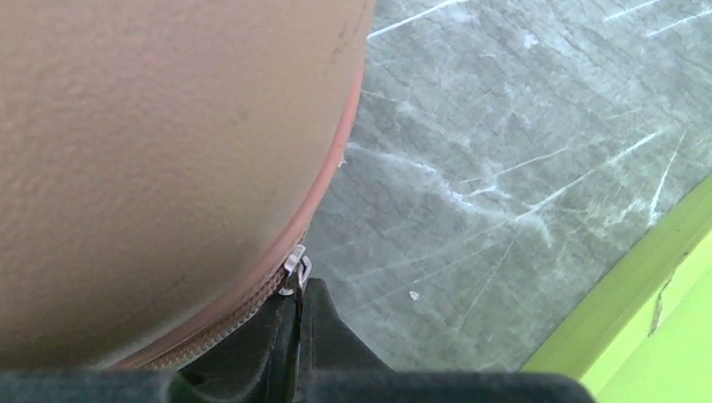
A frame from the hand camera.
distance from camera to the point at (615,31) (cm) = 28.6
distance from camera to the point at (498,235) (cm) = 25.9
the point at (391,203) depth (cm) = 25.1
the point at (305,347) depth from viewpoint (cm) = 9.1
